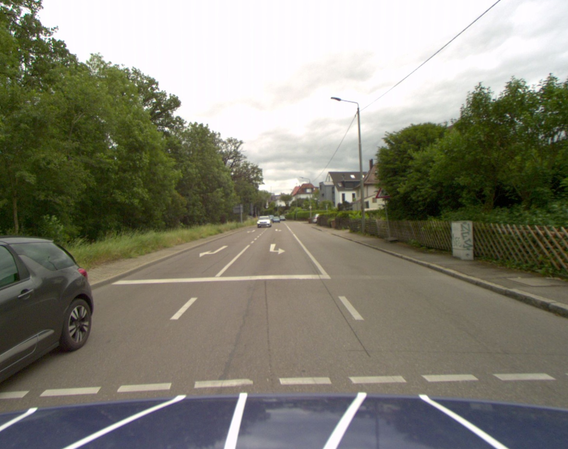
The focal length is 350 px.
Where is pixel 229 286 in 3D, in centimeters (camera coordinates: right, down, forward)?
(-135, 149, 831)

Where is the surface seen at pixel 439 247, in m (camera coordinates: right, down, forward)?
(5.32, 0.80, 13.00)

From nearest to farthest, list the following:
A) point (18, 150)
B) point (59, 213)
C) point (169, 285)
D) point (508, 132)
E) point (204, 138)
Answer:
point (169, 285), point (508, 132), point (18, 150), point (59, 213), point (204, 138)

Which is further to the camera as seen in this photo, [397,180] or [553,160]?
[397,180]

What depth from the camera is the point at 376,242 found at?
19199 mm

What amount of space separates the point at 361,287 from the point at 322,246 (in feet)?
31.6

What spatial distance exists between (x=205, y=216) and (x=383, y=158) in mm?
32647

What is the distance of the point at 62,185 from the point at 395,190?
1520cm

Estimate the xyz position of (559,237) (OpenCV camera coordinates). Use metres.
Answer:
(5.48, 0.24, 7.79)

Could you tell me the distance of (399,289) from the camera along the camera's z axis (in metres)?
8.18

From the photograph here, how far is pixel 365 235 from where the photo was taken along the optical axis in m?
23.4

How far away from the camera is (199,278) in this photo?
9.67 meters

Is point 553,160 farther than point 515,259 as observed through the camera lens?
Yes

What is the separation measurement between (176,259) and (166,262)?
2.29 ft

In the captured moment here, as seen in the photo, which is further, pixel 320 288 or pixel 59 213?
pixel 59 213

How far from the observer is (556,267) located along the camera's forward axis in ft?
28.0

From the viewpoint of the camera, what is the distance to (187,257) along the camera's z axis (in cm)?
1474

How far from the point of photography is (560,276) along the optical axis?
7.73 metres

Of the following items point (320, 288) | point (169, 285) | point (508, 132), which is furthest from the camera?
point (508, 132)

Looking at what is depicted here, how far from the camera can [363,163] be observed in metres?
23.7

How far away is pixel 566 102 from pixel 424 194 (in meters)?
5.08

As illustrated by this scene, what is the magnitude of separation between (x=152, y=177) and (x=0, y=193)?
1390cm

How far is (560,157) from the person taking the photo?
1046 centimetres
